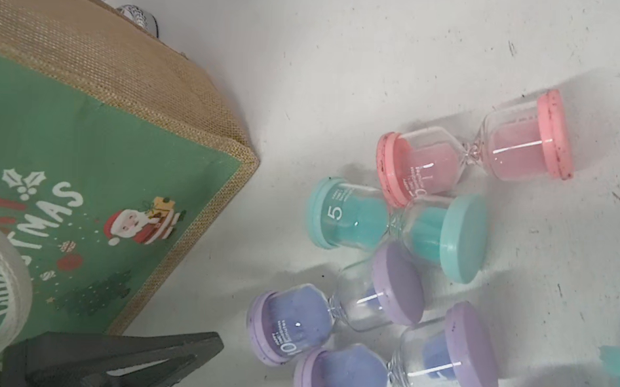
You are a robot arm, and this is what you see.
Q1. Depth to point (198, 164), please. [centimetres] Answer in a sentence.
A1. The camera sees point (198, 164) at a depth of 34.7 cm.

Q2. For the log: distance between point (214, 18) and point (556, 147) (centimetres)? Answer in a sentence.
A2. The vector from point (214, 18) to point (556, 147) has a length of 37.8 cm.

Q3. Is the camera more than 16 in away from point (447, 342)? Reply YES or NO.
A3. NO.

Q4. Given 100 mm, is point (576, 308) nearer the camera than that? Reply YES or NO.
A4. NO.

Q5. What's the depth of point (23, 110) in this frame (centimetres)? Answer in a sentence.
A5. Seen from the camera, point (23, 110) lies at a depth of 26.2 cm.

